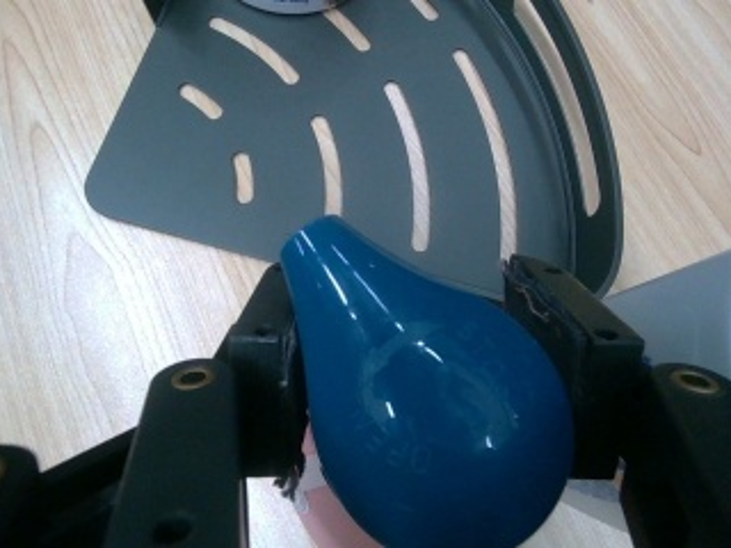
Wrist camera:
more distant: the surface at (503, 489) or the surface at (677, 103) ... The surface at (677, 103).
straight-line distance the surface at (704, 163) to the surface at (503, 489) ... 244 mm.
the surface at (681, 35) depth value ... 261 mm.
the surface at (412, 364) depth ... 73 mm.
camera depth of the surface at (119, 268) ... 216 mm.
the surface at (138, 236) ↔ the surface at (677, 103) distance ... 270 mm.
Euclidean distance the surface at (119, 268) to the surface at (681, 35) ... 304 mm.
